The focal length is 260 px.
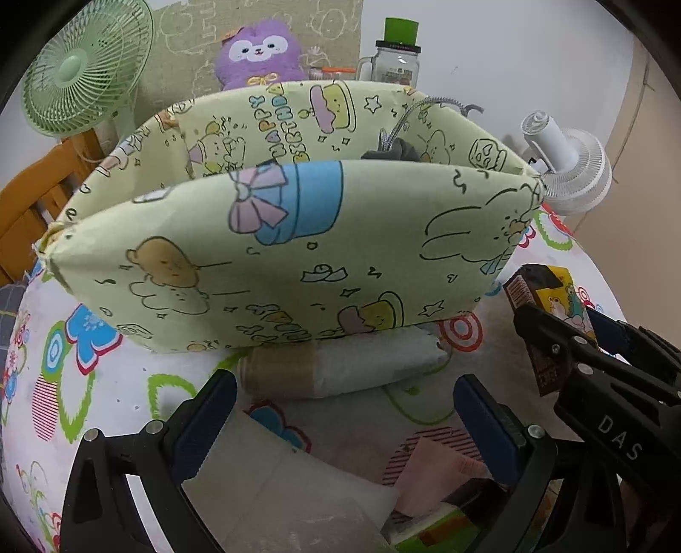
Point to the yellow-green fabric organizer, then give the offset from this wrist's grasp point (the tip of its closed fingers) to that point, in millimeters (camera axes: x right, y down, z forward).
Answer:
(281, 251), offset (-17, -47, -61)

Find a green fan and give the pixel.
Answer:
(81, 70)

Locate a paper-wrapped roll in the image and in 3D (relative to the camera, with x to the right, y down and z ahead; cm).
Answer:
(341, 368), at (-0.1, 3.2, 11.5)

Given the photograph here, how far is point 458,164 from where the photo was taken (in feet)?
0.378

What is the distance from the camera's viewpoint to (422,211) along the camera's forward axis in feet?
0.222

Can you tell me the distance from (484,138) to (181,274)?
0.447 ft

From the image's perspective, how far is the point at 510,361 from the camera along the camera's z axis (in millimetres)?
134

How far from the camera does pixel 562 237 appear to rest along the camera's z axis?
0.213 metres

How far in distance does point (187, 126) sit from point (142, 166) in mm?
61

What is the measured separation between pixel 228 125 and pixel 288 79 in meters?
0.225

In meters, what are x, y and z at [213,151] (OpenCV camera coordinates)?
(-0.100, -0.112, 0.161)

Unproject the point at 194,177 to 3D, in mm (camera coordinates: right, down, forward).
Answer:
(-121, -98, 172)

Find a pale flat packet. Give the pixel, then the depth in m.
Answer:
(281,498), 0.091 m

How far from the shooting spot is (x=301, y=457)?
0.104m

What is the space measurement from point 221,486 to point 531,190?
17.9 centimetres

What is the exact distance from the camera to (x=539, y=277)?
11.8 cm

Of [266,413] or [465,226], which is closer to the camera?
[465,226]

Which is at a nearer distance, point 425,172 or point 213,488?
point 425,172

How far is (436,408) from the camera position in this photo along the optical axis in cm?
12.0

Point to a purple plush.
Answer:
(258, 51)

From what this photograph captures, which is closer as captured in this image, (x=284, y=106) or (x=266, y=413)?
(x=266, y=413)

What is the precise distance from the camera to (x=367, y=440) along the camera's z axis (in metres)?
0.111
